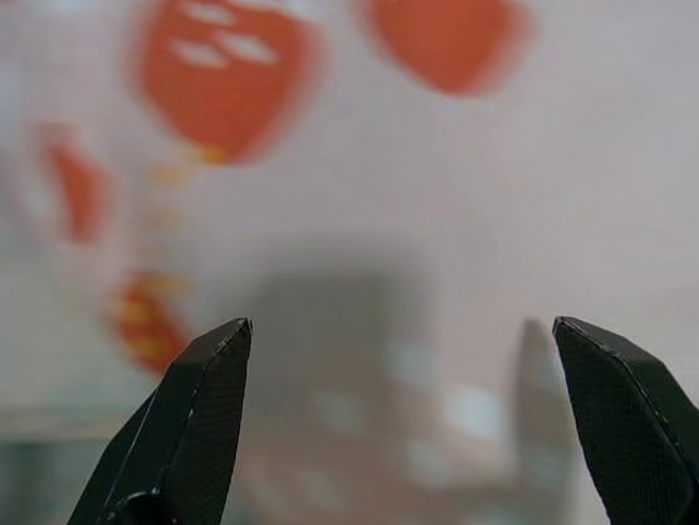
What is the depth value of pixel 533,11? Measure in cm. Roughly 14.2 cm.
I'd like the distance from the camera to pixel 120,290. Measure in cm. 20.1 cm or so.
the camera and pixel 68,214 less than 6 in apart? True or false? false
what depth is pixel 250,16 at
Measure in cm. 17.3 cm or so.
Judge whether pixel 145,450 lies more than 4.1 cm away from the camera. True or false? true
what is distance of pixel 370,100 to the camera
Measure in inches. Pixel 370,100 sits about 5.9 in away.
